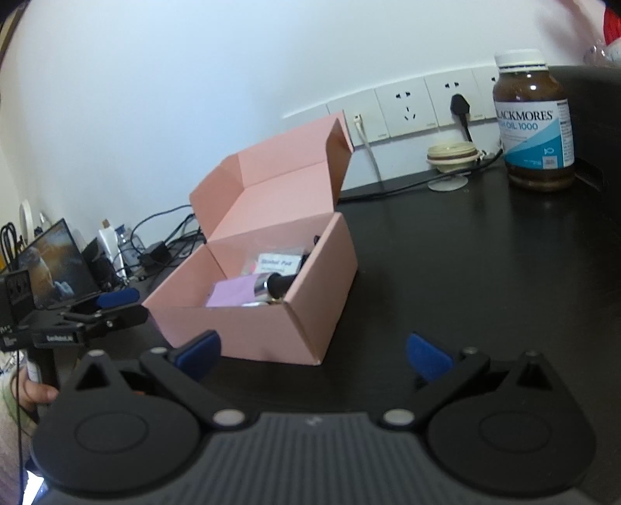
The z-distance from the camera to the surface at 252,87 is 44.5 cm.
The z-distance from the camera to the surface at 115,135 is 57.0 cm.
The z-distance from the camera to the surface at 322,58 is 38.9 cm.
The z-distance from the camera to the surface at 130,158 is 59.7 cm.
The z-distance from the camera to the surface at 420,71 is 35.8 cm.
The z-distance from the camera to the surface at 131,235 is 70.8 cm.
